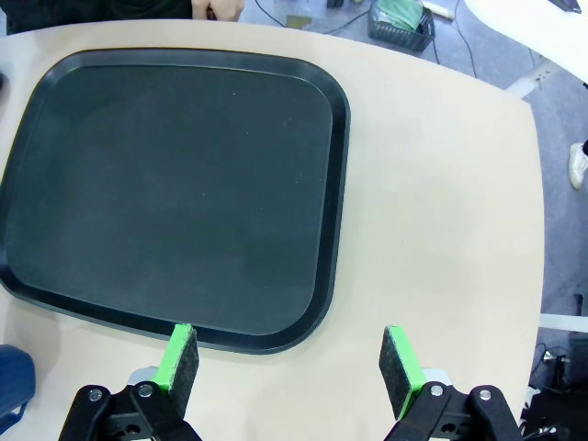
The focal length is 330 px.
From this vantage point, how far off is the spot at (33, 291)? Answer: 9.5 inches
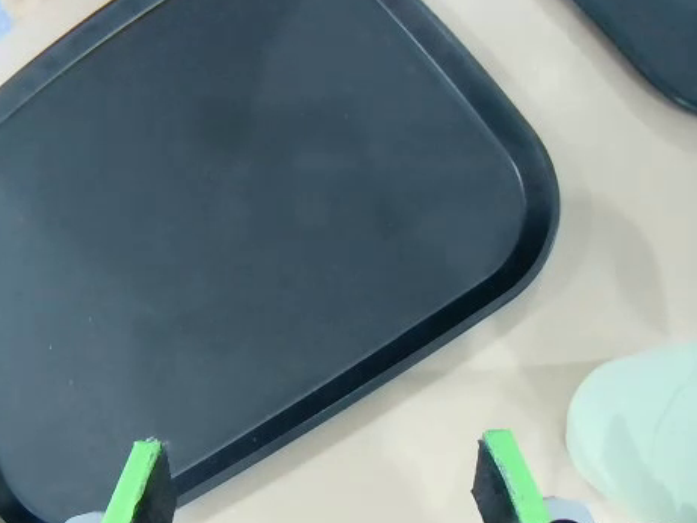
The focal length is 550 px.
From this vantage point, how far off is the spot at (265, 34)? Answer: 11.2 inches
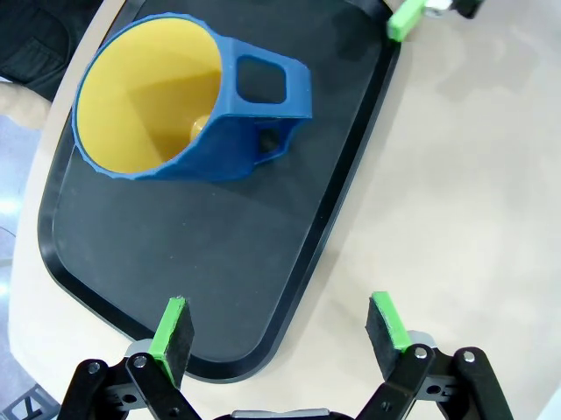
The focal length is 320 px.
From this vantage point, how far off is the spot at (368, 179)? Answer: 8.6 inches
